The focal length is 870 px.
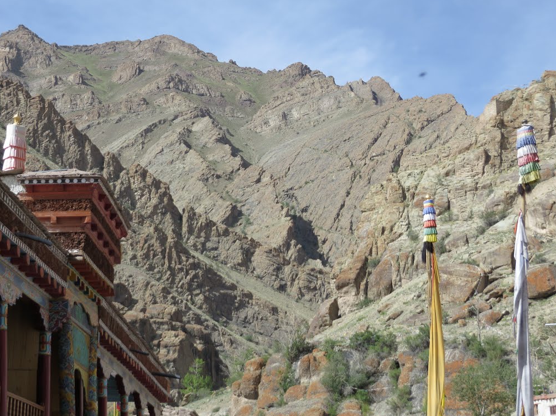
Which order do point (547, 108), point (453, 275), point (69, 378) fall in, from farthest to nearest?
point (547, 108), point (453, 275), point (69, 378)

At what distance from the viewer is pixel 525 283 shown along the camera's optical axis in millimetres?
16227

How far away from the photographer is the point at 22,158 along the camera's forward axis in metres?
20.3

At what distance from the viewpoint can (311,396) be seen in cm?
4781

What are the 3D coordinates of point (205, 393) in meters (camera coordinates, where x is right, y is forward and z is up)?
(-5.16, 62.07, -13.24)

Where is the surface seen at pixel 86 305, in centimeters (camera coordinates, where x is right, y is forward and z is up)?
(-399, 1818, -204)

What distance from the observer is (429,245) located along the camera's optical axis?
76.0 feet

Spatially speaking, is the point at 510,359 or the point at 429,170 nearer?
the point at 510,359

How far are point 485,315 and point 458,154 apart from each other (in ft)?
68.5

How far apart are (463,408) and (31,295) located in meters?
29.6

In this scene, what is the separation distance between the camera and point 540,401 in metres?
34.0

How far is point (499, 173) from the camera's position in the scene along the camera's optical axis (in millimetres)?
62725

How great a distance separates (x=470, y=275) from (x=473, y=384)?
1313cm

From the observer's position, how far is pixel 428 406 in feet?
71.0

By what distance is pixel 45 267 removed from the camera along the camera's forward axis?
14.9 meters

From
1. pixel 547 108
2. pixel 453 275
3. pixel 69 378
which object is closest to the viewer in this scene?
pixel 69 378

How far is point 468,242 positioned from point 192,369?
84.2ft

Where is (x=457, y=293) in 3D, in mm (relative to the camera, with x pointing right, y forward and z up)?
(10695, 51825, -5068)

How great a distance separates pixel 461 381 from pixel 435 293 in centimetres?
2014

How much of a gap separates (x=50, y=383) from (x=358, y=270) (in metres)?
48.7

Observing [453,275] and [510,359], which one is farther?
[453,275]

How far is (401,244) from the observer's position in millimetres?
62704

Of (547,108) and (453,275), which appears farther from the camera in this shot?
(547,108)
